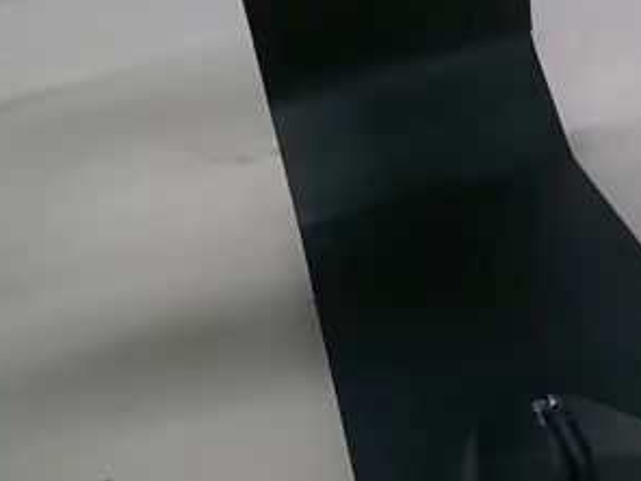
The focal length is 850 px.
Prompt: Find the depth of the point at (332, 378). Report lengths in cm. Just the number.
Response: 11.7

Prompt: The point at (449, 278) — depth in cm? Just the number.
Response: 12.6

Prompt: I'd like to know the distance between the point at (449, 178) and the point at (176, 256). Report lengths in cm. Just the number.
Response: 4.7

